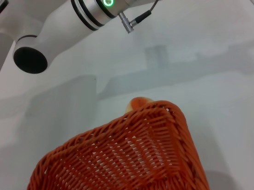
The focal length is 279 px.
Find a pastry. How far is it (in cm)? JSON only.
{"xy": [137, 103], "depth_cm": 42.5}
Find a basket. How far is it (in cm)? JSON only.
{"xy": [131, 171], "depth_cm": 35.5}
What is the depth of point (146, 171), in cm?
35.7
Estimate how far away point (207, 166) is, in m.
0.368
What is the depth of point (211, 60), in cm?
51.7
